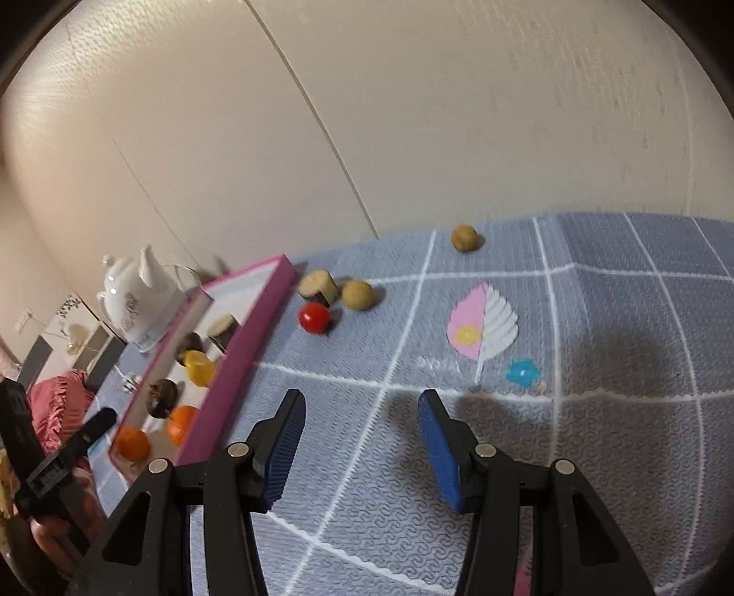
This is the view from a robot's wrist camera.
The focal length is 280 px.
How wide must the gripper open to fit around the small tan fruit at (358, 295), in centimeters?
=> 2.7 cm
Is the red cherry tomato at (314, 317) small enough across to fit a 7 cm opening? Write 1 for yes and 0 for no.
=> 1
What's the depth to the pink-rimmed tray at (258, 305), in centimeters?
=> 27.6 cm
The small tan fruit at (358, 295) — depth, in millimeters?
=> 225 mm
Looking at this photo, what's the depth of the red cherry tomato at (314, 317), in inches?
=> 9.1 in
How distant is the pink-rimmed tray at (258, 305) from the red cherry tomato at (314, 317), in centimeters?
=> 8.2 cm
